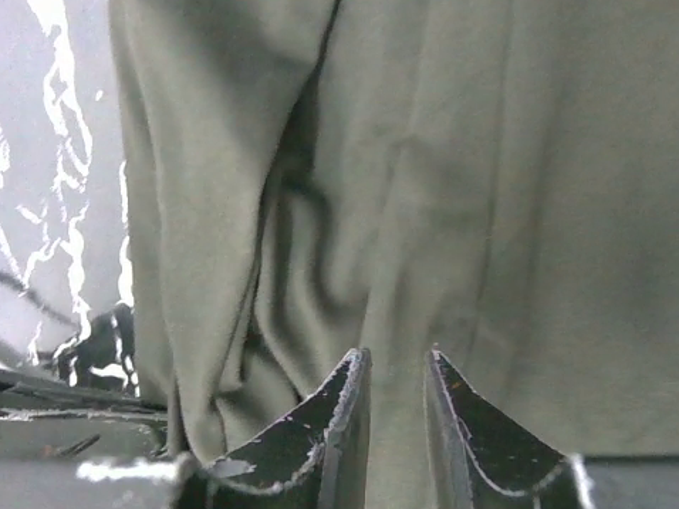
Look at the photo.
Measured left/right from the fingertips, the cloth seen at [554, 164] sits 4.2 cm to the right.
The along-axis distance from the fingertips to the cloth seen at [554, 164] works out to 3.8 cm.
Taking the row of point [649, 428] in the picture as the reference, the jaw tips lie above it.
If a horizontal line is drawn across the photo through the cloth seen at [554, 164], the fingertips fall below it.
